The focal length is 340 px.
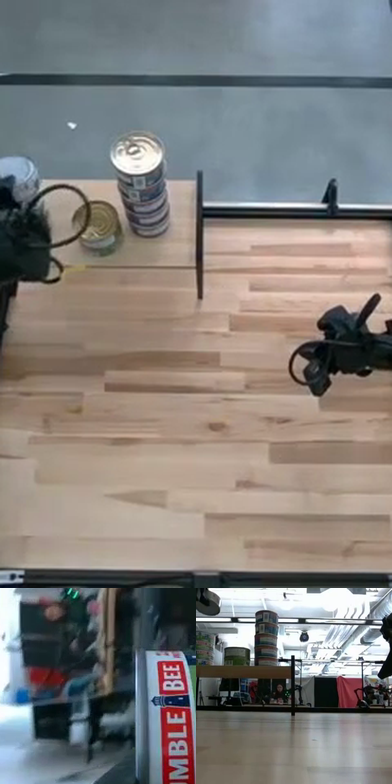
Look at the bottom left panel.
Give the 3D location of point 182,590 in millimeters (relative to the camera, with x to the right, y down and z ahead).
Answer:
(672, -759, 2683)

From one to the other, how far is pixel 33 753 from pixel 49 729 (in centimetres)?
308.3

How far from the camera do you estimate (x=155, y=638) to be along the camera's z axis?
302.5 cm

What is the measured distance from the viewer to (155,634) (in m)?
2.975

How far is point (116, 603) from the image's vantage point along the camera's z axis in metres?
3.048

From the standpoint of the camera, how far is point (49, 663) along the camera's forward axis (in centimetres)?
424.1

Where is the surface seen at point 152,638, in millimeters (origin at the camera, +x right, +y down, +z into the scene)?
(470, -412, 2957)

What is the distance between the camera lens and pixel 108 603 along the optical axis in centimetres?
290.9

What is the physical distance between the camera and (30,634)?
414.3 cm

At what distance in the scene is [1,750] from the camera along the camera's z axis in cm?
616.8

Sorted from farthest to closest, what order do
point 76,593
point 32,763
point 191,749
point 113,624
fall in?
point 32,763 > point 76,593 > point 113,624 > point 191,749

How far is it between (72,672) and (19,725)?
2.009 metres

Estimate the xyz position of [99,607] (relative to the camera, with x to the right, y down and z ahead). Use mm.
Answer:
(23, -674, 3054)

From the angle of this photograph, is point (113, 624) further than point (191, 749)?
Yes

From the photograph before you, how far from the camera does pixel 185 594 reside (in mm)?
2695

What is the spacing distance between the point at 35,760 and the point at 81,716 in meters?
3.149

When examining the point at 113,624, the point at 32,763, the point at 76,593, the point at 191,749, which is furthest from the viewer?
the point at 32,763

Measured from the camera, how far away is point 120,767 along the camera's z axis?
0.282 feet

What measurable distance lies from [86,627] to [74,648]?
0.316 m

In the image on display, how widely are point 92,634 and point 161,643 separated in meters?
0.800

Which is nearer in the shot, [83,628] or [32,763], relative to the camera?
[83,628]

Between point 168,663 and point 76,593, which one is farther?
point 76,593

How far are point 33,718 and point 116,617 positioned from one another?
1156 millimetres
